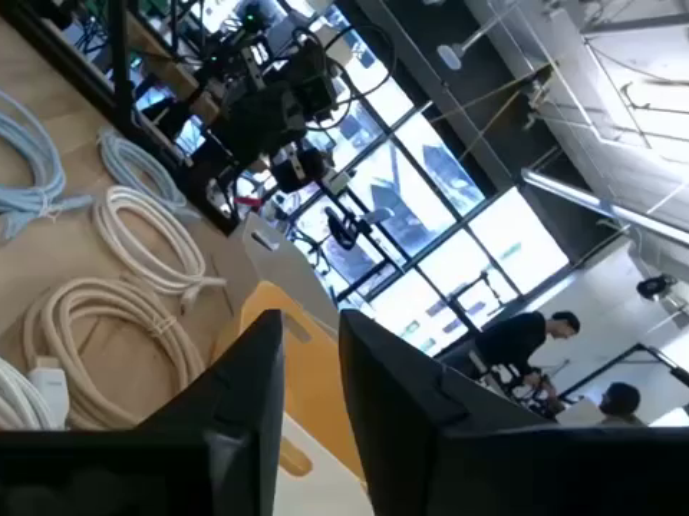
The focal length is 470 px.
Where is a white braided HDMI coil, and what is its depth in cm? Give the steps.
Pixel: (172, 281)
Edge pixels: (108, 189), (196, 299)
Size in pixels = √((196 - 108)² + (299 - 189)²) = 141 px
True size ≈ 14.5 cm
Depth = focal length · true size / size in pixels = 470 · 14.5 / 141 = 48.3 cm
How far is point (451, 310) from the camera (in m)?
4.500
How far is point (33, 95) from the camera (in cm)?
54.4
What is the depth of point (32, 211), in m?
0.373
